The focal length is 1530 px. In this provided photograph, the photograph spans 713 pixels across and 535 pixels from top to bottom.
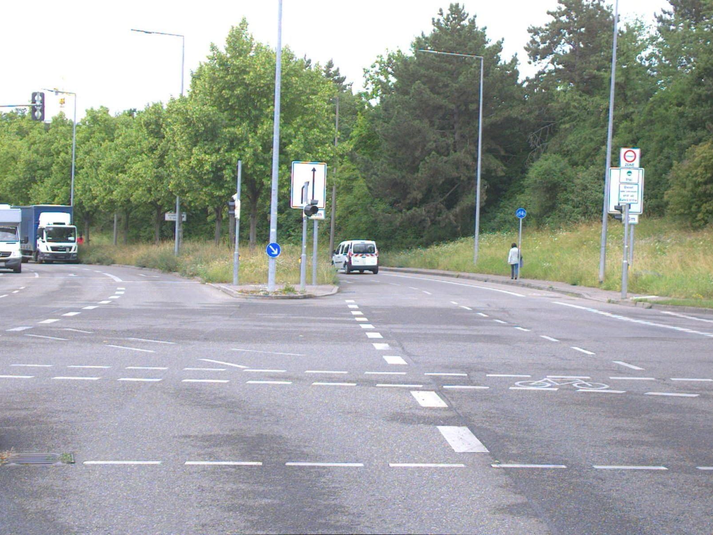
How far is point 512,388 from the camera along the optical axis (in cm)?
1628

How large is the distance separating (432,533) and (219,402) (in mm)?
6390

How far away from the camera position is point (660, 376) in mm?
18086

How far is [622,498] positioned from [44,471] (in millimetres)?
3770

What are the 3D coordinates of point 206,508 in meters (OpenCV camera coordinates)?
(-0.85, 1.36, 8.70)

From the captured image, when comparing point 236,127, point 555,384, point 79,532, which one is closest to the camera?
point 79,532

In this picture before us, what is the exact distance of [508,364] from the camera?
19.8m

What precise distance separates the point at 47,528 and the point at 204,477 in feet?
6.03

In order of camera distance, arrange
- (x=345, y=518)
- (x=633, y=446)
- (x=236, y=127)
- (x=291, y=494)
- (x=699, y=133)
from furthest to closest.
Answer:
(x=699, y=133)
(x=236, y=127)
(x=633, y=446)
(x=291, y=494)
(x=345, y=518)

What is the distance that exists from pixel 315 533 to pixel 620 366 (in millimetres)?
12402

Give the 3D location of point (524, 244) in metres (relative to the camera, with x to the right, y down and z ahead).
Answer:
(8.69, -1.16, 78.99)

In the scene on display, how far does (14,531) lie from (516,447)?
4.54 m

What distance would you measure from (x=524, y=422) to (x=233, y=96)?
51130 mm

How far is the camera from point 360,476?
9.92 meters

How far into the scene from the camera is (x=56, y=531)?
7.96m

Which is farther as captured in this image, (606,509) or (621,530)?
(606,509)

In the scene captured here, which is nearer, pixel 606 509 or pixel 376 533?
pixel 376 533

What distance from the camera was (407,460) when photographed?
1063 centimetres

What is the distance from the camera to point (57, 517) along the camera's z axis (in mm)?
8297

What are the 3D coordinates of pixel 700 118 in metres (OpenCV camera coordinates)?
(17.45, -7.48, 77.59)

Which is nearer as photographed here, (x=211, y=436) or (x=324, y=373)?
(x=211, y=436)

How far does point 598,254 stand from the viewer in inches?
2494

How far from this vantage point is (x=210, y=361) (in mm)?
19507
